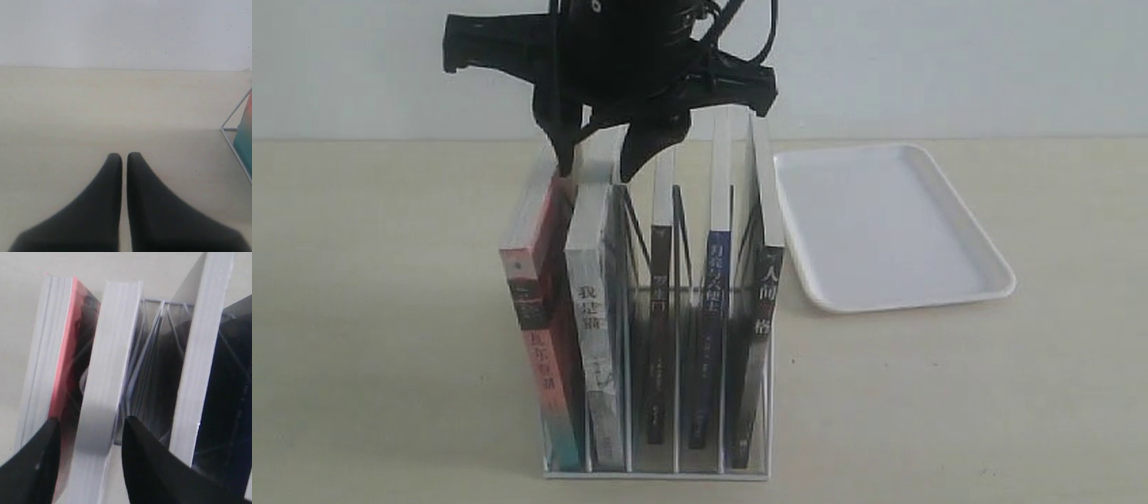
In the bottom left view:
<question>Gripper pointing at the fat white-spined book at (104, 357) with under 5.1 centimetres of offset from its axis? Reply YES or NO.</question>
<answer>YES</answer>
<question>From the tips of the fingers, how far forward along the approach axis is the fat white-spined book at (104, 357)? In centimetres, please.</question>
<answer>1.4 centimetres along the approach axis.</answer>
